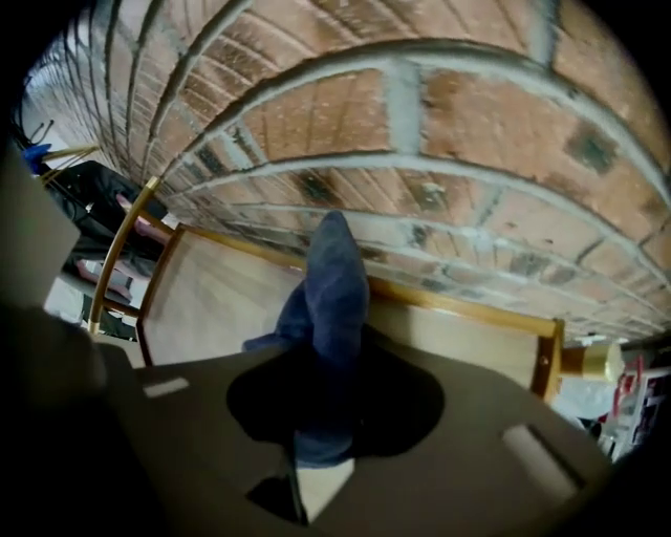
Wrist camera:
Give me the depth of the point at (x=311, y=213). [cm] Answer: I'd say 18.8 cm.
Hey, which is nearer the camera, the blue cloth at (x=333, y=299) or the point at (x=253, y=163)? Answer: The blue cloth at (x=333, y=299) is nearer the lens.
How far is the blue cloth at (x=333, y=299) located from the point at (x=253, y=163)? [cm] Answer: 15.5 cm
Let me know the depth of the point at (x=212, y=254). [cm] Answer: Somewhere near 20.8 cm.
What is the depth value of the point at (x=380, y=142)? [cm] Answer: It's about 8.2 cm away.
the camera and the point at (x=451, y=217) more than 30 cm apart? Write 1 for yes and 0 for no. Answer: 0
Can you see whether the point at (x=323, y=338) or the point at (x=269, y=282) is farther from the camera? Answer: The point at (x=269, y=282) is the farther one.
